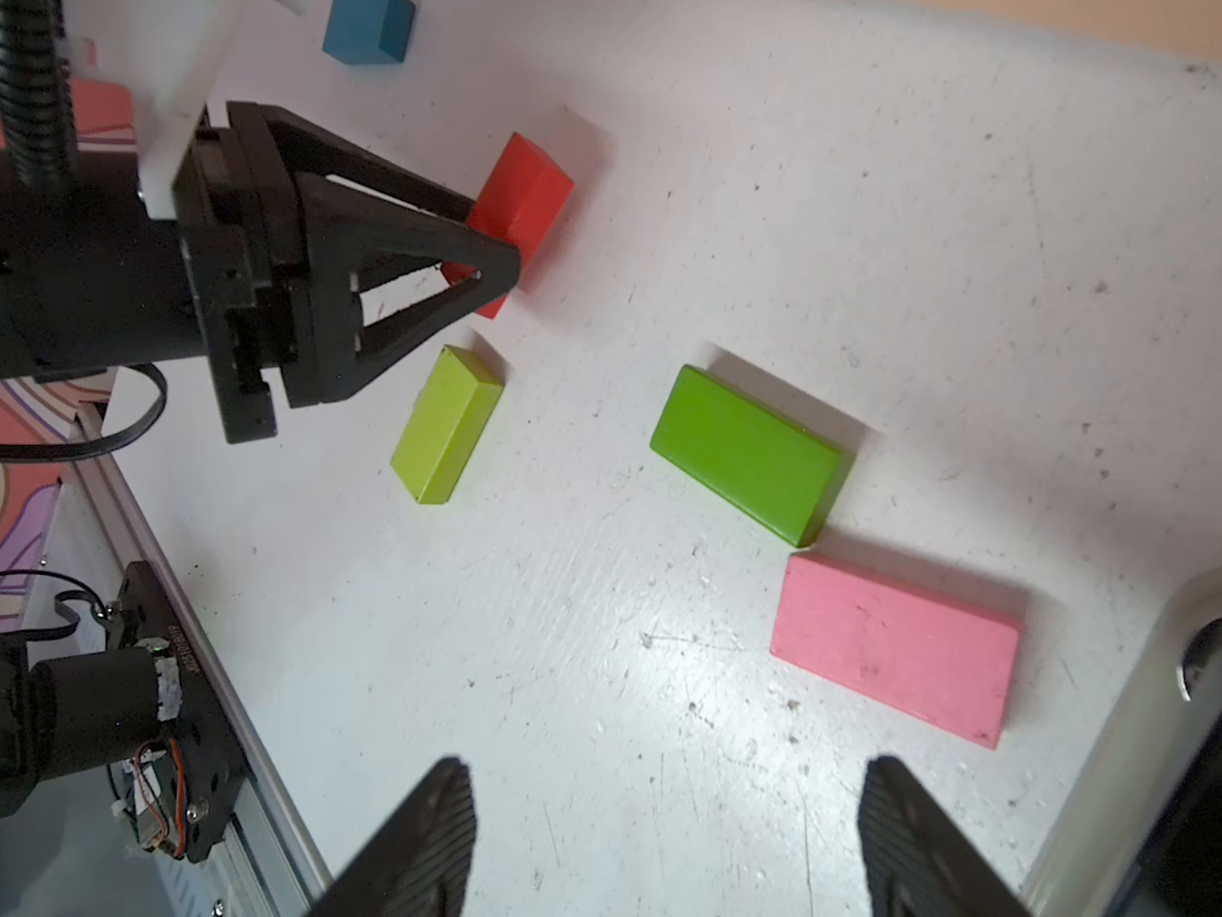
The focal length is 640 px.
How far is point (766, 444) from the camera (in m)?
0.193
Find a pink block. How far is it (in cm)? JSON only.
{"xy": [878, 636], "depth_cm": 17.1}
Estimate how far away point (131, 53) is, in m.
0.147
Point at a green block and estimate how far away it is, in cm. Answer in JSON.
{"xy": [732, 445], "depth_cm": 20.0}
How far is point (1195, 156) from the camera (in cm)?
15.5
